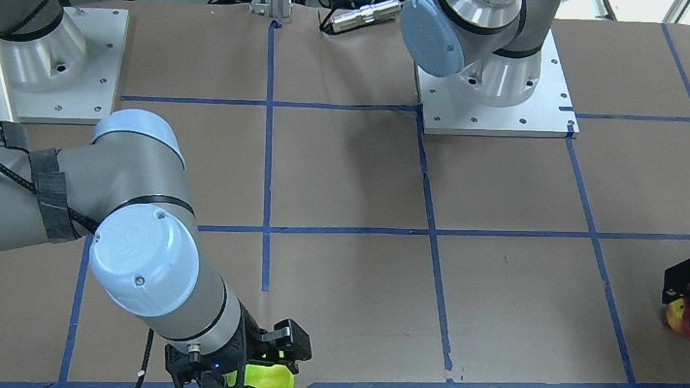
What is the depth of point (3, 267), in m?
0.918
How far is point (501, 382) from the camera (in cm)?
87.1
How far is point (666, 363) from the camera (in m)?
0.898
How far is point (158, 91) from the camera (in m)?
1.094
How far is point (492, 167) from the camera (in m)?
1.049
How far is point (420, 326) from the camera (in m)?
0.906
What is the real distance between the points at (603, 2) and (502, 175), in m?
1.579
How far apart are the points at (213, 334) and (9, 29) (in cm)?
66.2
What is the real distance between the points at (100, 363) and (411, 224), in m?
0.472
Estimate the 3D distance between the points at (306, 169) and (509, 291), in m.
0.352
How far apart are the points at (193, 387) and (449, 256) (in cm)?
39.9
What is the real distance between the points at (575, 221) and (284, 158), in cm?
44.4
